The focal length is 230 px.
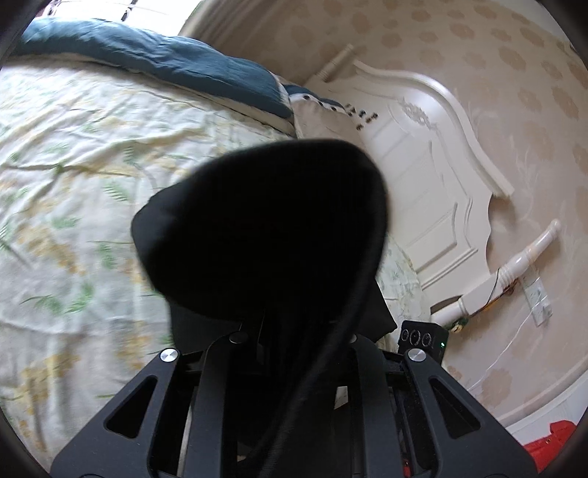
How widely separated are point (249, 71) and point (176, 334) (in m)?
0.873

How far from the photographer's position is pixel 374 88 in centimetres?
96.4

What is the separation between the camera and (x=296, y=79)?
1319mm

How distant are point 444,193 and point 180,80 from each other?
3.295 feet

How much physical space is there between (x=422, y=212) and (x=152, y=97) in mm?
989

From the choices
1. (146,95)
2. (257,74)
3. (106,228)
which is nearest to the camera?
(106,228)

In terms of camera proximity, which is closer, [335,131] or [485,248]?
[485,248]

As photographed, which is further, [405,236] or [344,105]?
[344,105]

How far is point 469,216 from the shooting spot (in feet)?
2.154

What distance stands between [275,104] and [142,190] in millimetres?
647

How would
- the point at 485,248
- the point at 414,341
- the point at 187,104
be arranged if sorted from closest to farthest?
the point at 414,341, the point at 187,104, the point at 485,248

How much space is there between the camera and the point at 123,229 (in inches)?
8.60

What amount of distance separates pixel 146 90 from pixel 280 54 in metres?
1.214

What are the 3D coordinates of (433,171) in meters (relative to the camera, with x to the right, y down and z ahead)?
(0.568, -0.270, 0.765)

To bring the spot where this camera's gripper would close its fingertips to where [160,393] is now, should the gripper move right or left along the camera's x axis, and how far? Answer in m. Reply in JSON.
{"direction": "left", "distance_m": 0.039}

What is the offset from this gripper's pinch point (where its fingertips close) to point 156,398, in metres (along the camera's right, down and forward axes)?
(-0.039, 0.011, -0.088)

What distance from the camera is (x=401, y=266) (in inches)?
28.49

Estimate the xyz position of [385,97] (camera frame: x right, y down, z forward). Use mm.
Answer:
(467, -716, 920)

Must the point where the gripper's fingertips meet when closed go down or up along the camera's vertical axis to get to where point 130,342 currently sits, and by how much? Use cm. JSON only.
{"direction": "down", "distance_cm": 6.6}

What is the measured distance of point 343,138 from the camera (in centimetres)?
81.6

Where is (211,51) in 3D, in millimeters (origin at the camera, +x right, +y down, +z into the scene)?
(-305, -691, 582)

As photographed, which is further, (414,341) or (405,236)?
(405,236)

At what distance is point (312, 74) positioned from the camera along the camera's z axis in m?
1.284

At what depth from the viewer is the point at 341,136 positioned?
0.814 m

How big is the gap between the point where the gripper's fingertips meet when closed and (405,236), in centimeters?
84.3

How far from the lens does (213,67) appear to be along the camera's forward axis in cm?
55.7

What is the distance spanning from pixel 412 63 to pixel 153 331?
150.4 cm
